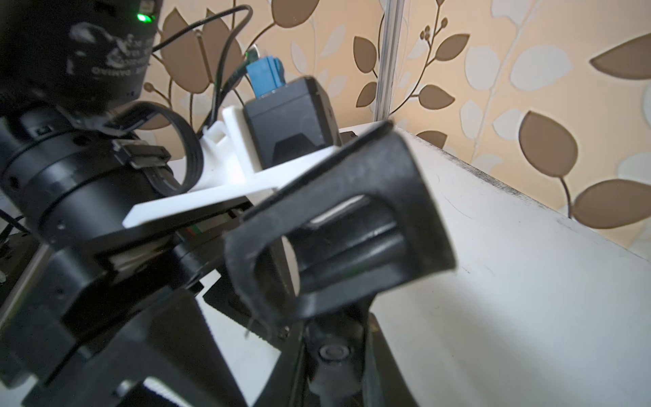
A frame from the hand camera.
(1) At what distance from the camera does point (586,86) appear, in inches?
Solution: 13
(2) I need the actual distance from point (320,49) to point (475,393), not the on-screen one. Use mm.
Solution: 649
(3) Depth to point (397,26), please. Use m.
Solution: 0.60
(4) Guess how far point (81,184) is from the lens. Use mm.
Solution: 99
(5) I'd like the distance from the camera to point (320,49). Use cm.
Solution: 57
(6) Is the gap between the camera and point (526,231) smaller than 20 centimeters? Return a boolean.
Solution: false
